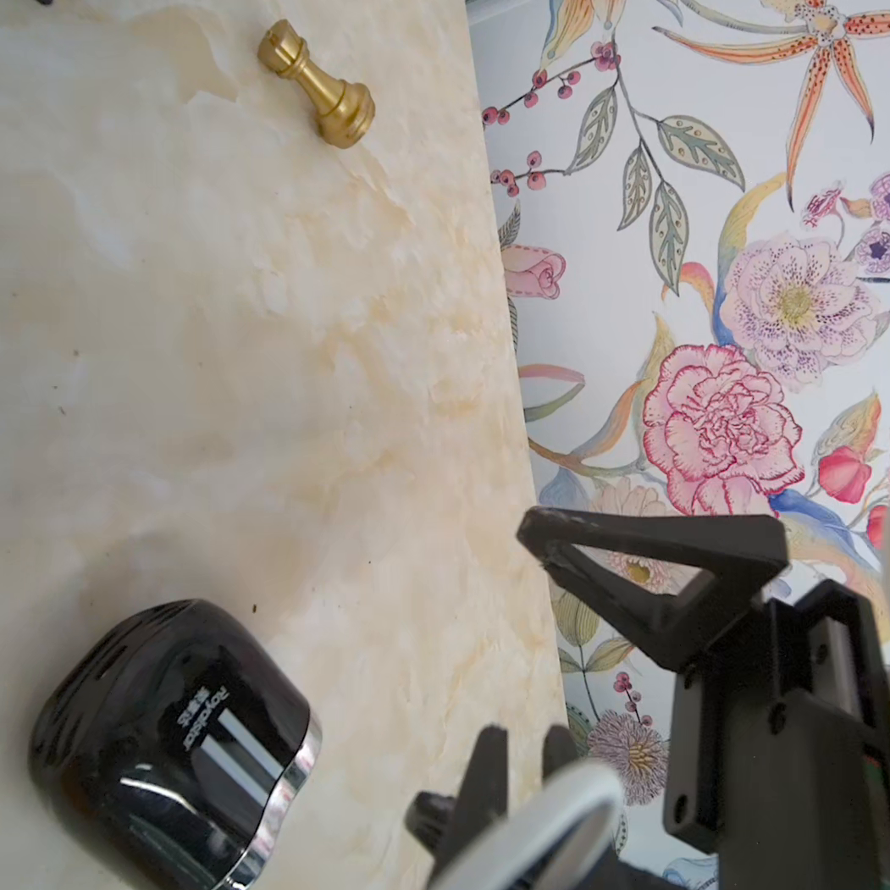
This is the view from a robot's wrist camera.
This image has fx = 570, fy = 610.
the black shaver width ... 2.6 inches
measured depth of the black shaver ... 5.4 inches
